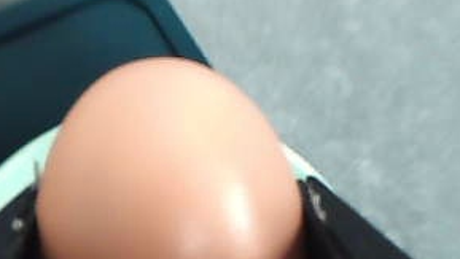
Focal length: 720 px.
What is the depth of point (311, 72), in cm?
33.1
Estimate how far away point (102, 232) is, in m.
0.098
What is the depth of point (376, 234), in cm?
10.5
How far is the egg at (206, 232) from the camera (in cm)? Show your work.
True size ~ 3.8 cm
Opposite edges: (41, 238), (302, 230)
Size in pixels = sqrt((302 - 41)**2 + (238 - 230)**2) = 261 px
Distance = focal length * true size / size in pixels = 720 * 3.8 / 261 = 10.5 cm
